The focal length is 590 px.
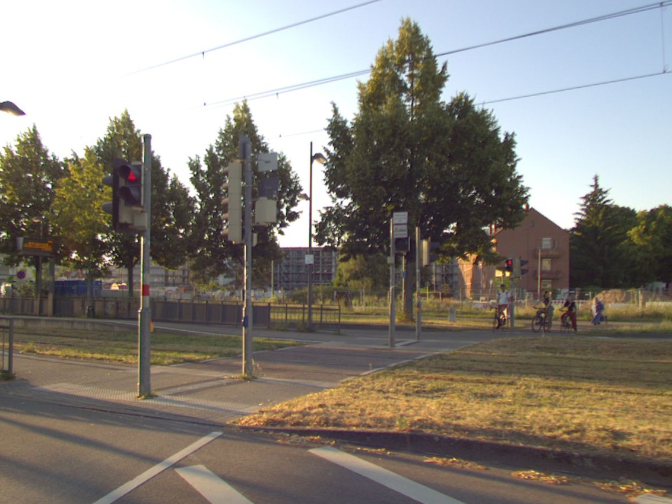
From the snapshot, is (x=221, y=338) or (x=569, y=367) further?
(x=221, y=338)

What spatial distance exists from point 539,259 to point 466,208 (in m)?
55.4

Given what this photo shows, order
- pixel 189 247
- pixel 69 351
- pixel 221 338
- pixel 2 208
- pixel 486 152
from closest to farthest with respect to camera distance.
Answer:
pixel 69 351 → pixel 221 338 → pixel 486 152 → pixel 189 247 → pixel 2 208

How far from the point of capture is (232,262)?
117ft

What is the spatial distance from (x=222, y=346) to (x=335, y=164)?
1750cm

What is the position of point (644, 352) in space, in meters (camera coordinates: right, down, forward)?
(7.26, 2.35, 14.79)

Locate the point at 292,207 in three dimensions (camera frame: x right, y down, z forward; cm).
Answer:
(-265, -261, 3566)

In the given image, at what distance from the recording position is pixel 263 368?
11.1 m

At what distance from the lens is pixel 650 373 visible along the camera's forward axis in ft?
35.0

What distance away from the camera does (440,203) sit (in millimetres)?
29842

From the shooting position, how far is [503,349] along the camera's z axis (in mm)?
15327

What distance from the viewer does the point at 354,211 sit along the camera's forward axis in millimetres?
30825

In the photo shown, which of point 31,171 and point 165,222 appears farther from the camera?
point 31,171

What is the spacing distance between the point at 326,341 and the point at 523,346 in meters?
5.48

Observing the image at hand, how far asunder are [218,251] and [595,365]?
26634mm

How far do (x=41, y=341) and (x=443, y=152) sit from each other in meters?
21.1

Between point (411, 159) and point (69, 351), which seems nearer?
point (69, 351)

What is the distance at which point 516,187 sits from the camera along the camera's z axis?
92.9 ft

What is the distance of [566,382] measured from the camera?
9.46 meters

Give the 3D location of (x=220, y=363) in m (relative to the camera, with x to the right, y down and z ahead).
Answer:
(-2.42, 2.26, 12.11)

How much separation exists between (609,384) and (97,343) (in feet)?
42.9

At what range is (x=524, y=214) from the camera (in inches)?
1235

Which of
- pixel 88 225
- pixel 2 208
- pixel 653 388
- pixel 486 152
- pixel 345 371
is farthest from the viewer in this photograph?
pixel 2 208
